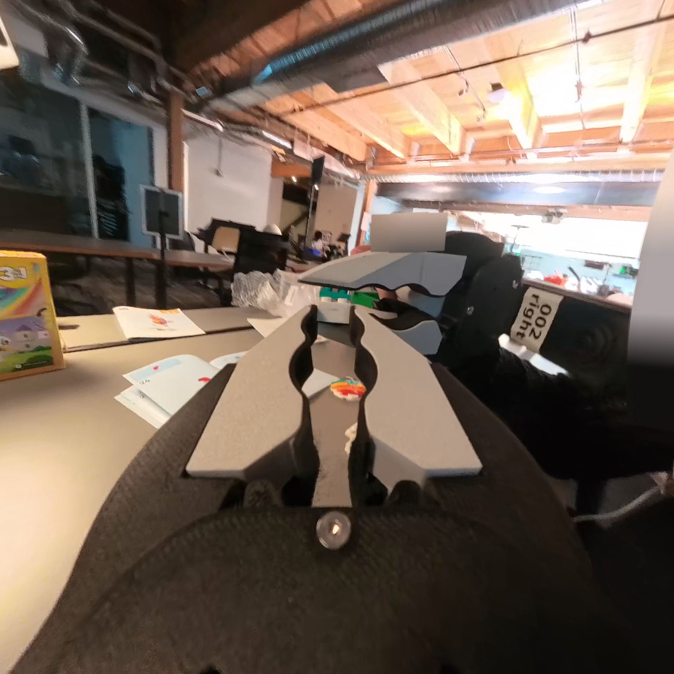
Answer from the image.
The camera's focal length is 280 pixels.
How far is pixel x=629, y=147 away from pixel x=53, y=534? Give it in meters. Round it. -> 6.3 m.
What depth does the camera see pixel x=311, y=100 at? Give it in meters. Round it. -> 4.4 m.
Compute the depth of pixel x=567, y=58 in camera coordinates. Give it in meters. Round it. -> 3.2 m.
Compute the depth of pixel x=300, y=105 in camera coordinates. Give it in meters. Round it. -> 4.6 m.
